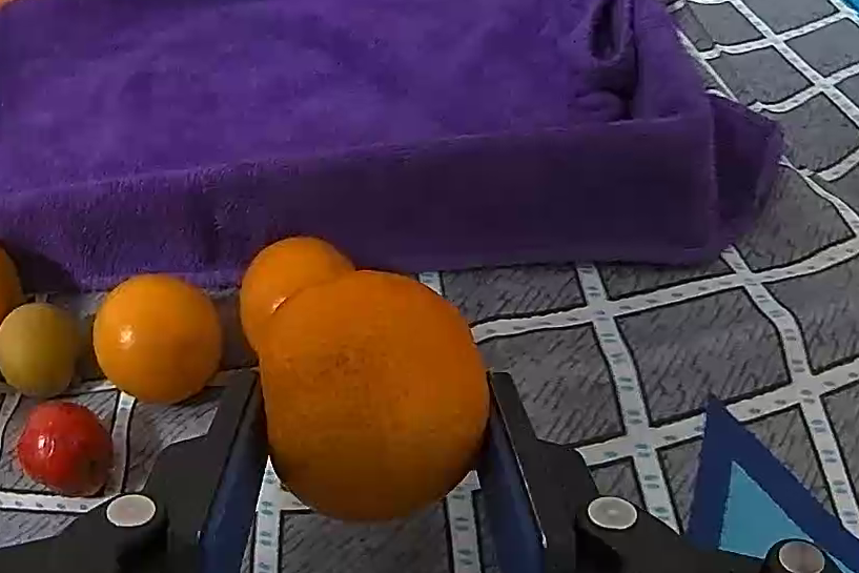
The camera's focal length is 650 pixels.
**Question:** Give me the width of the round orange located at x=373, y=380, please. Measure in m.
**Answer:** The physical width of the round orange located at x=373, y=380 comes out to 0.034 meters.

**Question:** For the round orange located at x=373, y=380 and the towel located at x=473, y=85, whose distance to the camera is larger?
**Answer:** For the round orange located at x=373, y=380 versus the towel located at x=473, y=85, the deeper object is the towel.

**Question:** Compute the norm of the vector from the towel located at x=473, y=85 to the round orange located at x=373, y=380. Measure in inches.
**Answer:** The 3D distance between the towel located at x=473, y=85 and the round orange located at x=373, y=380 comes to 6.2 inches.

